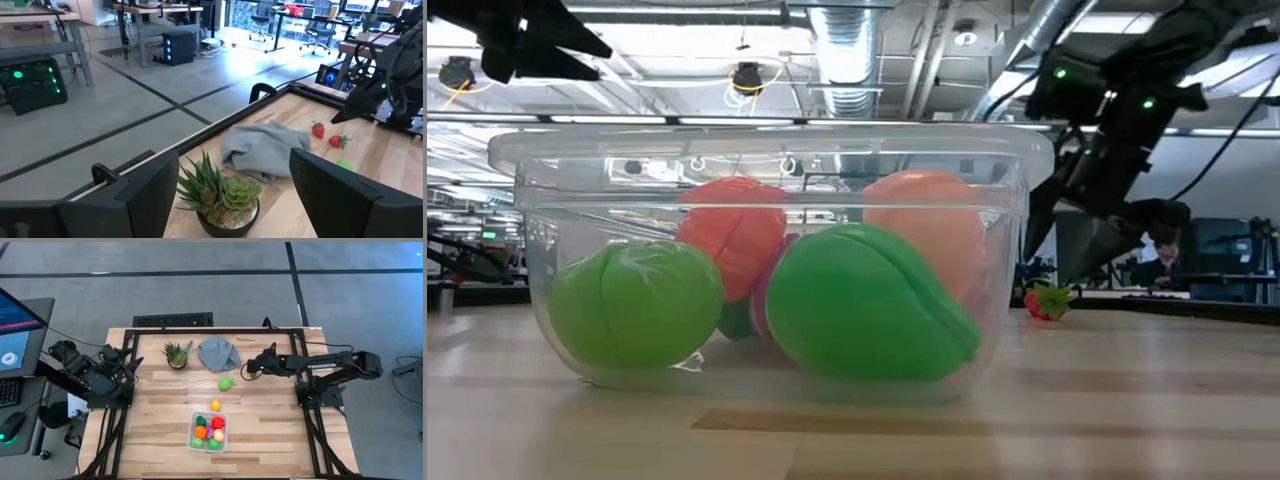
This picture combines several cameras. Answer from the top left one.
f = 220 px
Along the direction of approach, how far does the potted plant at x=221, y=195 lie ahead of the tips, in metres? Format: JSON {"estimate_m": 0.168}
